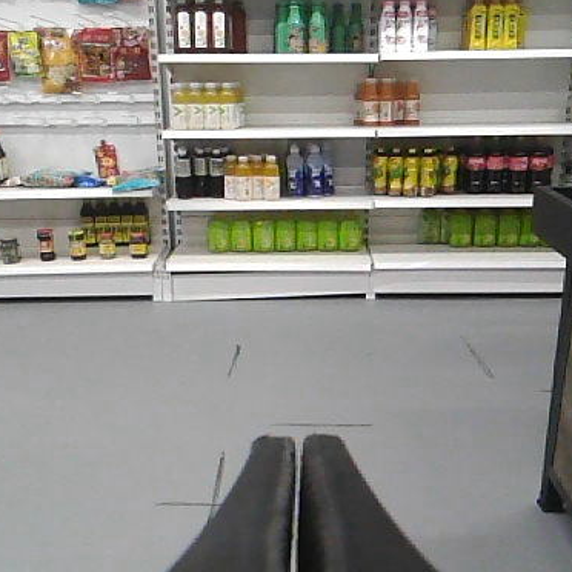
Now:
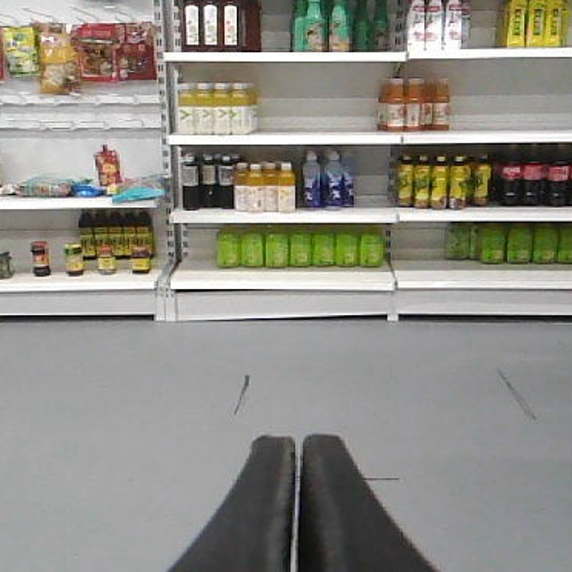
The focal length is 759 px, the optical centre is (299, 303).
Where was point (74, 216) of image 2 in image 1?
[76, 205]
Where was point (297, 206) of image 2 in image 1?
[282, 195]
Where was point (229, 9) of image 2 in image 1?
[217, 16]
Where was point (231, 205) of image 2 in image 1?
[221, 194]
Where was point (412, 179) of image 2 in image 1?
[387, 169]
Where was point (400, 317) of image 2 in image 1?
[377, 296]
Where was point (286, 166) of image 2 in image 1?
[271, 158]
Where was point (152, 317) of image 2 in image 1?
[150, 297]
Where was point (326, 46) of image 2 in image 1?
[306, 49]
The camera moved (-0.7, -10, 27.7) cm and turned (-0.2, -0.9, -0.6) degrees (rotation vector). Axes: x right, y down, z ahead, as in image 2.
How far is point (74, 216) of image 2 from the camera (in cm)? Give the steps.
In image 1: (76, 205)
Lens distortion: small
Without the rotation = (76, 205) rotated by (0.2, 0.9, 0.6) degrees = (90, 200)
Shift in x = 90 − 74 = 16 px
Pixels from centre = 90 − 299 = -209 px
Depth = (focal length × move right − pixels from centre × move ahead) / shift = (759 × (-0.7) − (-209) × 27.7) / 16 = (-531.3 − (-5789.3)) / 16 = 5258 / 16 = 328.6 cm
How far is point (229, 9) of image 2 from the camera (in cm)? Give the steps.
In image 1: (217, 16)
Lens distortion: small
Without the rotation = (217, 16) rotated by (0.2, 0.9, 0.6) degrees = (232, 13)
Shift in y = 13 − 9 = 4 px, too small to triangulate
Estimated depth ≈ 277.7 cm
